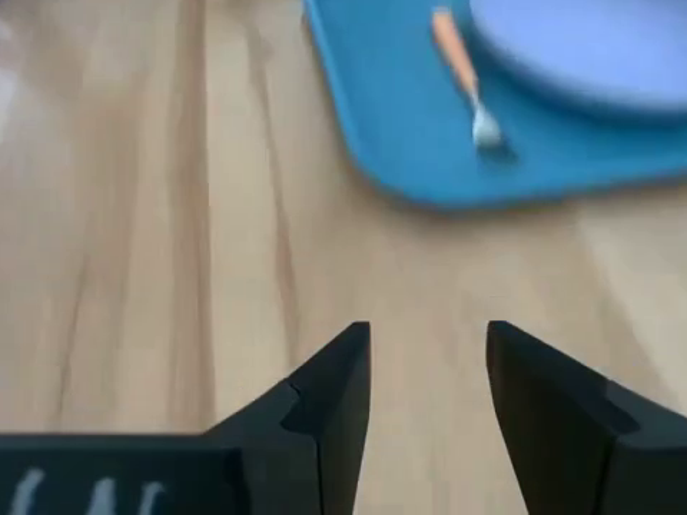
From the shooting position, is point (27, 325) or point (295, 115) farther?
point (295, 115)

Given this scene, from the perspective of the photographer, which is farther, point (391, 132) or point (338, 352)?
point (391, 132)

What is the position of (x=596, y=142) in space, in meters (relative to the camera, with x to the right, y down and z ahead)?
(0.189, -0.086, 0.328)

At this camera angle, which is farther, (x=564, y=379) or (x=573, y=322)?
(x=573, y=322)

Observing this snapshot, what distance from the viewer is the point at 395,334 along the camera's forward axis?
24.7 centimetres

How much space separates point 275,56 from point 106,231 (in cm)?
20.0

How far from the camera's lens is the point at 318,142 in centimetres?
33.0

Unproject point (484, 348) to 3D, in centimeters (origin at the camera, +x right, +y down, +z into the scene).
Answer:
(7.6, 4.9, 24.1)

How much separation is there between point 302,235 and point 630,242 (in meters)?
0.21

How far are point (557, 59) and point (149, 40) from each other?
1.138 ft

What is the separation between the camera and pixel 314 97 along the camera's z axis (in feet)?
1.17

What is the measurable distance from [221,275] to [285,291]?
39mm

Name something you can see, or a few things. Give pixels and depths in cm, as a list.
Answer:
- fork [464, 75]: 36.3 cm

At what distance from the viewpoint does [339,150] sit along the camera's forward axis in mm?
325

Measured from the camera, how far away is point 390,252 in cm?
27.7

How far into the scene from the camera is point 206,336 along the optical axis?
0.25m

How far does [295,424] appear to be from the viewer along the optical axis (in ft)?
0.20

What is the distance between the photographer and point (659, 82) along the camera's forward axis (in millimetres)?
364
